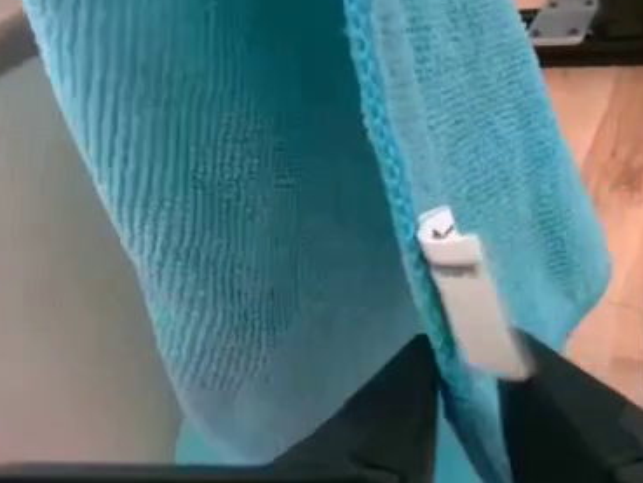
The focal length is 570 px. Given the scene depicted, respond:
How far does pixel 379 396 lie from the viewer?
0.075 metres

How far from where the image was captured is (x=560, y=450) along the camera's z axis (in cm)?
6.6

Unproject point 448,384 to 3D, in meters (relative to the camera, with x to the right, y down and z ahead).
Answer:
(0.020, 0.022, 0.084)

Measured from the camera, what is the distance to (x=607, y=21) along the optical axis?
0.411 m

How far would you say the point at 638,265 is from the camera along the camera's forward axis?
0.273m

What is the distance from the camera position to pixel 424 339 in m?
0.096

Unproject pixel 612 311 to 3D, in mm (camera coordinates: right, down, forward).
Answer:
(144, 34, 260)

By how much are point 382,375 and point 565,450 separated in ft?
0.092

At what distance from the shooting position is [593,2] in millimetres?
442

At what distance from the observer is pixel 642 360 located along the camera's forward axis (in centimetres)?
23.5

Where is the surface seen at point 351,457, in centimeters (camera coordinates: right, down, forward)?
(0.3, 2.3, 6.0)

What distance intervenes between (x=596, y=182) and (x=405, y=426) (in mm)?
318

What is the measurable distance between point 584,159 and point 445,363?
0.319 meters

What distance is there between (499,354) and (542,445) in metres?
0.015

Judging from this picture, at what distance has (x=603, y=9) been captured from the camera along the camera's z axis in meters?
0.407

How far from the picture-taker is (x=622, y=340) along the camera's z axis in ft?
0.806
